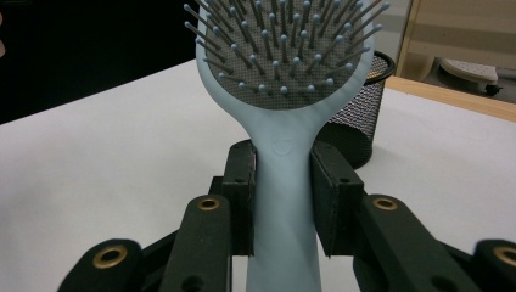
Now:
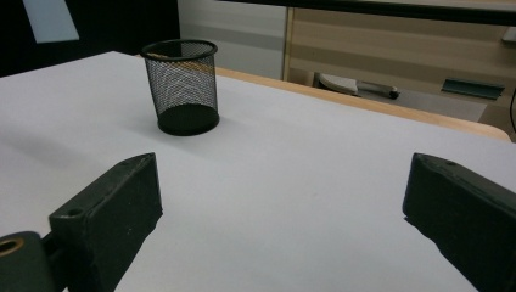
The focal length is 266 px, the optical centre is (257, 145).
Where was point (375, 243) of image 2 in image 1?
out of view
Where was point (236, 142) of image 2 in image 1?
[406, 193]
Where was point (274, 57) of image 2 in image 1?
[391, 42]
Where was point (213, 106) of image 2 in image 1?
[373, 137]
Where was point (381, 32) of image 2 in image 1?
out of view
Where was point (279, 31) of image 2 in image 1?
[402, 8]
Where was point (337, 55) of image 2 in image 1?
[481, 36]
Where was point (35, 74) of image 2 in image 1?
[166, 76]
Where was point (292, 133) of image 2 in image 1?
[489, 184]
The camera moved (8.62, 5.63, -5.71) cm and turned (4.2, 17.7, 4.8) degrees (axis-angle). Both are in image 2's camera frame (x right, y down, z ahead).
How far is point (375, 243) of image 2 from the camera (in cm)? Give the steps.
Match in image 1: out of view, so can't triangulate
Depth by eye: about 20.7 cm
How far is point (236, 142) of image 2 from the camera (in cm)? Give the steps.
Match in image 1: (406, 193)
Lens distortion: small
Corrected for the turn = (406, 193) rotated by (-4.2, -17.7, -4.8) degrees = (316, 199)
Disparity in x = 316 - 236 = 80 px
Pixels from centre = 316 - 257 = 59 px
Depth = (focal length * move right - pixels from centre * move ahead) / disparity = (266 * 8.62 - 59 * (-5.71)) / 80 = (2292.92 - (-336.89)) / 80 = 2629.81 / 80 = 32.9 cm
